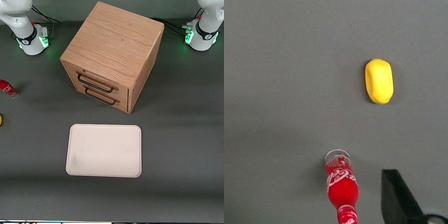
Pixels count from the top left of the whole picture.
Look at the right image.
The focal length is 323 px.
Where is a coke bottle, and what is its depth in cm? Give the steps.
Pixel: (340, 191)
Opposite edges: (327, 191), (358, 188)
Apparent size = √((358 − 327)² + (191 − 188)²) = 31 px
Physical size ≈ 5.1 cm
Depth = focal length × physical size / apparent size = 323 × 5.1 / 31 = 53.1 cm
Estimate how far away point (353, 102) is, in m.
0.616
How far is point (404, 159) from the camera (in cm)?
63.7
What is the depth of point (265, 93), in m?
0.613
